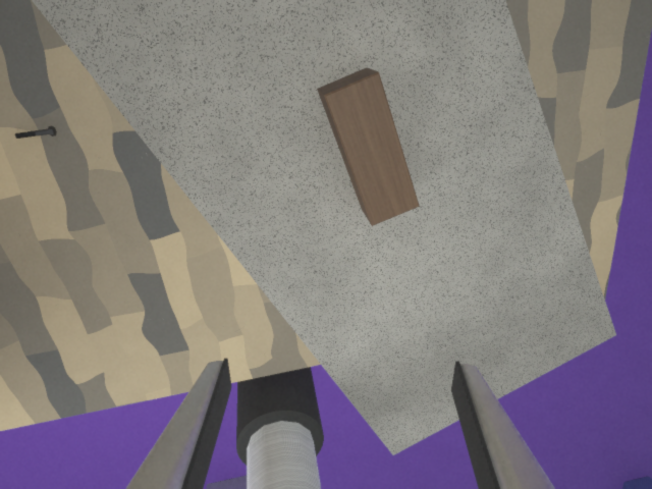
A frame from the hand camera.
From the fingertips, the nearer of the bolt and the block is the block.
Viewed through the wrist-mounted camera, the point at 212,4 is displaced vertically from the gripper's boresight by 3.1 inches up.
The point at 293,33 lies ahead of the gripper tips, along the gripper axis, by 10.8 inches.
